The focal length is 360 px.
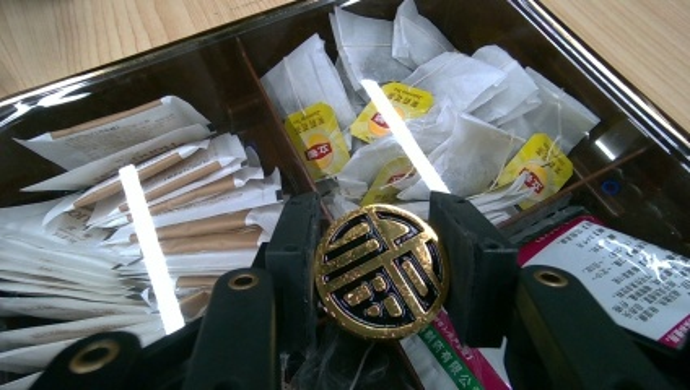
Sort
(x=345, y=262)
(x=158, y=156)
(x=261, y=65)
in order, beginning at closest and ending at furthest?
(x=345, y=262)
(x=158, y=156)
(x=261, y=65)

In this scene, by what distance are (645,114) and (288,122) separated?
0.143 meters

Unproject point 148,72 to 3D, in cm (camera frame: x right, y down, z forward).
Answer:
(-8.3, -5.2, 14.9)

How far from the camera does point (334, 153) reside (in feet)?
0.514

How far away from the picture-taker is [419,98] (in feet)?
0.491

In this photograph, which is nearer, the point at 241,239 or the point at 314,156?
the point at 241,239

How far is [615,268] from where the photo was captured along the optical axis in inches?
5.05

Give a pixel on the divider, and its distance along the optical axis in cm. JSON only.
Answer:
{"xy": [259, 90], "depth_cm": 15.6}

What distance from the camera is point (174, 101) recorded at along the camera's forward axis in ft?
0.484

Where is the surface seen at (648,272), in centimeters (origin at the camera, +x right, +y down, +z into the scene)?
(10.8, 2.8, 12.5)

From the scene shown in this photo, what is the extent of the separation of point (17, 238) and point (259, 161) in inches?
3.67

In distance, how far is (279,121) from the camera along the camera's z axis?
0.477ft

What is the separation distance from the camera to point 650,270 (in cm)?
12.5

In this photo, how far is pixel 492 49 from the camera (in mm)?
164

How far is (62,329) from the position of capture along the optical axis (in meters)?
0.110

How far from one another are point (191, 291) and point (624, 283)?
0.148m

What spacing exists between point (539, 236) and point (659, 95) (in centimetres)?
15.1

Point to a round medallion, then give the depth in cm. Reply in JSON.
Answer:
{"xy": [379, 270], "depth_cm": 8.1}
